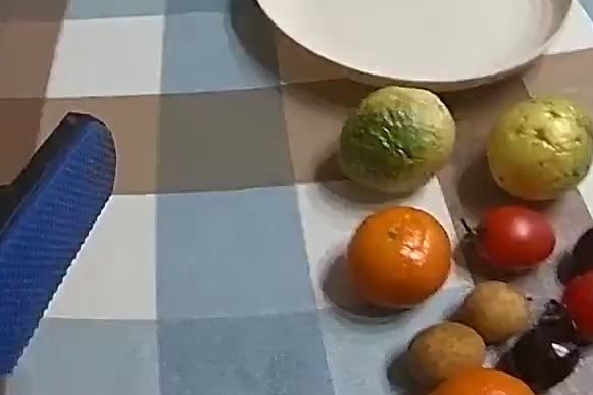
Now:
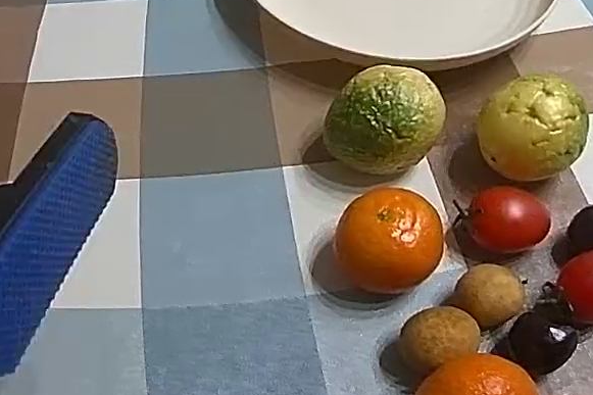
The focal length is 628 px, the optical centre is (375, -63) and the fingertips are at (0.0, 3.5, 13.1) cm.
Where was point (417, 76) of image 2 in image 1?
[429, 97]
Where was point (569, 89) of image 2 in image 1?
[576, 111]
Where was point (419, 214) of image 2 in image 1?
[428, 232]
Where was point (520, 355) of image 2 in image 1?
[523, 370]
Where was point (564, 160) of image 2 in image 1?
[571, 180]
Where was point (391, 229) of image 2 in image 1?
[400, 246]
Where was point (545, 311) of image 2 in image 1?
[549, 328]
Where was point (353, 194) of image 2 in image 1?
[365, 212]
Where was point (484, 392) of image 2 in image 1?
out of view
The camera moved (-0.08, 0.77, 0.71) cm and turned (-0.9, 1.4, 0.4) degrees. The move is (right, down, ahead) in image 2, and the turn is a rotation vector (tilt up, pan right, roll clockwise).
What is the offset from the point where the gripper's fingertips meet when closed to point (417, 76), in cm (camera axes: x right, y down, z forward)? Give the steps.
Match in image 1: (429, 97)
Lens distortion: too large to triangulate
Depth ≈ 29.8 cm
Right of the camera = (x - centre x) · depth / focal length = (417 - 375) · 29.8 / 628 = 2.0 cm
Down from the camera = (y - centre y) · depth / focal length = (76 - (-63)) · 29.8 / 628 = 6.6 cm
From the fingertips = (right, down, depth) - fingertips = (2.0, 6.6, 29.8) - (0.0, 3.5, 13.1) = (2.0, 3.1, 16.7) cm
Would the fingertips close on that exact spot? no
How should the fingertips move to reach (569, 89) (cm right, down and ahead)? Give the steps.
Match in image 1: (576, 111)
Lens distortion: too large to triangulate
Depth ≈ 29.1 cm
Right of the camera ≈ 9.5 cm
Down from the camera ≈ 7.4 cm
From the fingertips = (right, down, depth) - fingertips = (9.5, 7.4, 29.1) - (0.0, 3.5, 13.1) = (9.5, 3.9, 16.0) cm
Would the fingertips close on that exact spot? no
